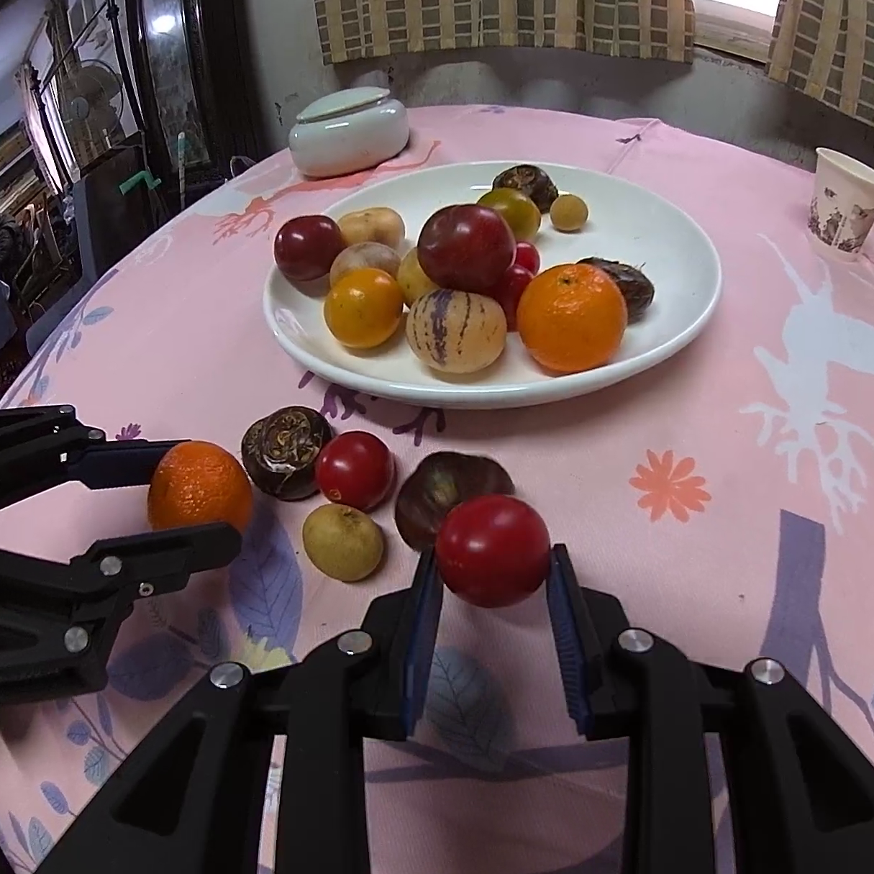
Width of the red cherry tomato at [493, 547] please. I need it in centimeters.
Around 3.0 centimeters.
Please compute the straight-line distance between the white plate at [636, 228] and the pink cloth at [840, 433]. I need it in centimeters.
Around 18.5 centimeters.
Tell me: the red cherry tomato at [493, 547] or the white plate, which is nearer the camera?
The red cherry tomato.
What's the straight distance from the white jar at [357, 127] over to the paper cup at [836, 228]? I need it in centimeters.
Around 46.0 centimeters.
